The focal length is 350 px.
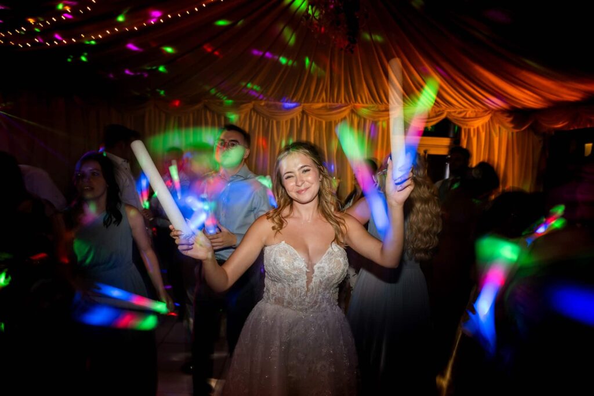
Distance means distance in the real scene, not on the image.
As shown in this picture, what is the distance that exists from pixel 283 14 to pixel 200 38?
1020 mm

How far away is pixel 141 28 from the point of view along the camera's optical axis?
3.54 m

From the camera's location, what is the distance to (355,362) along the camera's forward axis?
1.78 m

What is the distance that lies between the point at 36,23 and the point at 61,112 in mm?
3044

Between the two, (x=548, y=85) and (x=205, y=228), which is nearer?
(x=205, y=228)

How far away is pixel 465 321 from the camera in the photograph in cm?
209

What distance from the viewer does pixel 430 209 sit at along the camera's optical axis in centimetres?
248

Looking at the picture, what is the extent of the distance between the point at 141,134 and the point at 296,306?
5.74 meters

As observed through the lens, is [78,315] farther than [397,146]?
Yes

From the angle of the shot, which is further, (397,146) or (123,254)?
(123,254)

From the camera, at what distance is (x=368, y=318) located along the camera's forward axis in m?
2.59

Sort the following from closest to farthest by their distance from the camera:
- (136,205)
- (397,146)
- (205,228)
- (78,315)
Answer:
1. (397,146)
2. (205,228)
3. (78,315)
4. (136,205)

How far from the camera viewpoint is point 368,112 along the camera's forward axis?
262 inches

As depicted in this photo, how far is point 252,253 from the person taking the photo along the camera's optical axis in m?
1.79

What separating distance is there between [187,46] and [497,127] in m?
6.09

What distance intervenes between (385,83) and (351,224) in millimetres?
4598

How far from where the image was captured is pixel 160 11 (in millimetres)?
3139

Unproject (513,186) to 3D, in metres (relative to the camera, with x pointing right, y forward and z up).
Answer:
(4.47, 7.22, 0.23)

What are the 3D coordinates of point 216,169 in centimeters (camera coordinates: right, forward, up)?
(-73, 318, 26)

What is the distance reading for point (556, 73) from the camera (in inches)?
182

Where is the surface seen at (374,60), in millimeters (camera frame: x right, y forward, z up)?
(1137, 5125, 2018)

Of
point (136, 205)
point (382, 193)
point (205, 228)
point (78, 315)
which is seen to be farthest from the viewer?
point (136, 205)

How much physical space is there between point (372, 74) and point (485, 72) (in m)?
1.59
